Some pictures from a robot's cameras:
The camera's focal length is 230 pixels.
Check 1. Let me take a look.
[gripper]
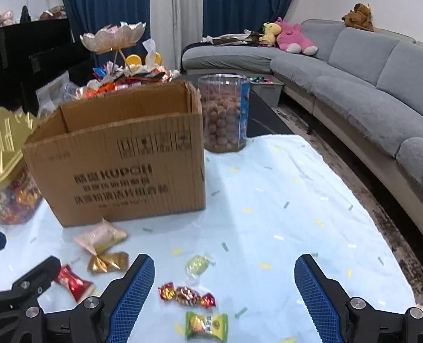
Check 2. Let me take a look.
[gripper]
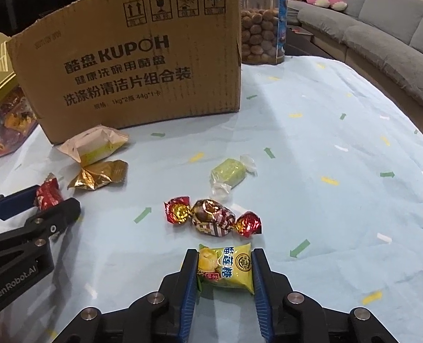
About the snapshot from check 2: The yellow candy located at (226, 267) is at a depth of 4.0 inches.
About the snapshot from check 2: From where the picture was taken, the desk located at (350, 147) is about 7.4 inches away.
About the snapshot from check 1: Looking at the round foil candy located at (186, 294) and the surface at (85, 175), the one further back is the surface at (85, 175).
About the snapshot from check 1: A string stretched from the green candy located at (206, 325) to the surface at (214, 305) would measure 0.9 inches.
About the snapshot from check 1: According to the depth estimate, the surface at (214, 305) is 7.8 inches from the camera.
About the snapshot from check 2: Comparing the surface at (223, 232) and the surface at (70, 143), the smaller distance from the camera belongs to the surface at (223, 232).
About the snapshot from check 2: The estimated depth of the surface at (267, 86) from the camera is 10.9 inches.
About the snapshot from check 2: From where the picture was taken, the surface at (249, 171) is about 7.0 inches away.
